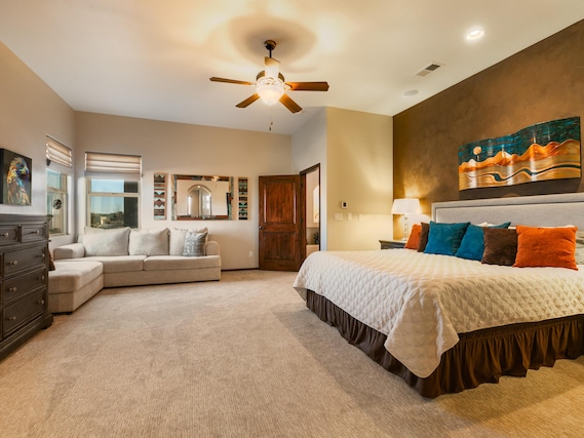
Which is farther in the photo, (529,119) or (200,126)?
(200,126)

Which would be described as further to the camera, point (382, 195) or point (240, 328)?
point (382, 195)

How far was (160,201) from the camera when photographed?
5.64 metres

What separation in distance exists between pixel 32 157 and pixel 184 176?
7.53 ft

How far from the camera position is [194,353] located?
2.30m

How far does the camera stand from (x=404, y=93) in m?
4.29

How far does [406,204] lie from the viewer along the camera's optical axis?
435 cm

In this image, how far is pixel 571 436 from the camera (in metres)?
1.36

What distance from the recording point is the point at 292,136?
6408 millimetres

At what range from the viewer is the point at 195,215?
19.2ft

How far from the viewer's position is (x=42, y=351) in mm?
2364

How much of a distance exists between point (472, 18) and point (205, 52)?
2817 mm

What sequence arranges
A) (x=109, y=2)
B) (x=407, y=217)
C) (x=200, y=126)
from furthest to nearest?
(x=200, y=126) > (x=407, y=217) > (x=109, y=2)

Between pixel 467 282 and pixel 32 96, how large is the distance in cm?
544

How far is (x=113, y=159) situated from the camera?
539cm

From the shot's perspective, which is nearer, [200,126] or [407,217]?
[407,217]

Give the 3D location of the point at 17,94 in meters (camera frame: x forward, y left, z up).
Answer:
(3.53, 3.36, 1.53)

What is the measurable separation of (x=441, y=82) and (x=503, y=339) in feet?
11.5

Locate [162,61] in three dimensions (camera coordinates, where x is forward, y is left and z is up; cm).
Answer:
(346, 157, 193)

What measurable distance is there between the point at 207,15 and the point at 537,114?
3.59 metres

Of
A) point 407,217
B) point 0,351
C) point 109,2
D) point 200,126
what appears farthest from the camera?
point 200,126

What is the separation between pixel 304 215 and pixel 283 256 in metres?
0.97

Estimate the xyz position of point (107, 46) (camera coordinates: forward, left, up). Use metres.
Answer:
(3.18, 2.06, 1.92)
